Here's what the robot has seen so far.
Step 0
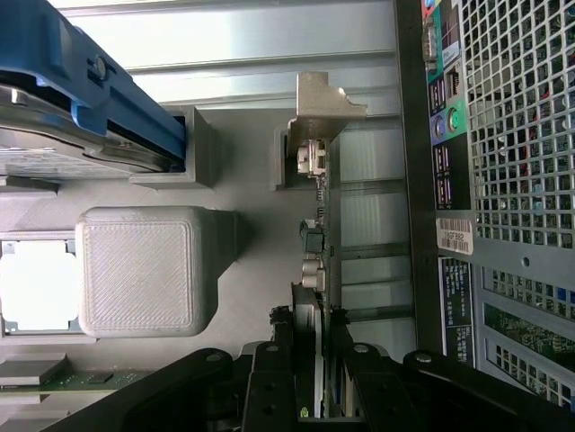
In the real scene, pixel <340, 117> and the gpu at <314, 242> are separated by 6cm, point to point.
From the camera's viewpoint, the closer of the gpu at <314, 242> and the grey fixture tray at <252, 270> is the gpu.
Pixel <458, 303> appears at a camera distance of 21cm.
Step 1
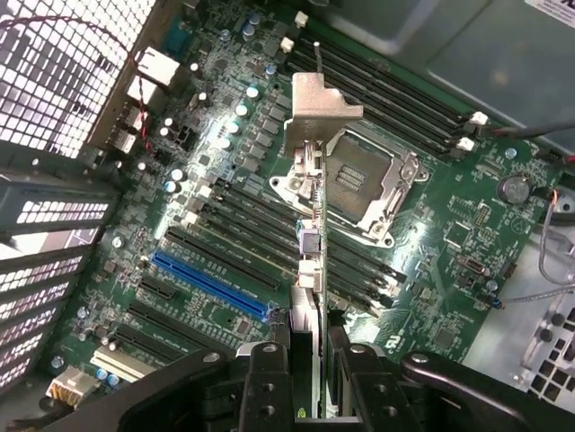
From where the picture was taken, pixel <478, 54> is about 21cm away.
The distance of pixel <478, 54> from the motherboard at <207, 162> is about 19cm.
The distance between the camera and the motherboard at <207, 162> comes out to 26cm.
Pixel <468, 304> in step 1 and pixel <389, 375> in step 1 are 21cm apart.
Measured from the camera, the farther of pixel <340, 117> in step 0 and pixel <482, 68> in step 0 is pixel <482, 68> in step 0.
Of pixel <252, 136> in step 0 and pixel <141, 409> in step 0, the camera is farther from pixel <252, 136> in step 0.
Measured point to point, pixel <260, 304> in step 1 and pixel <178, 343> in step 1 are 7cm apart.
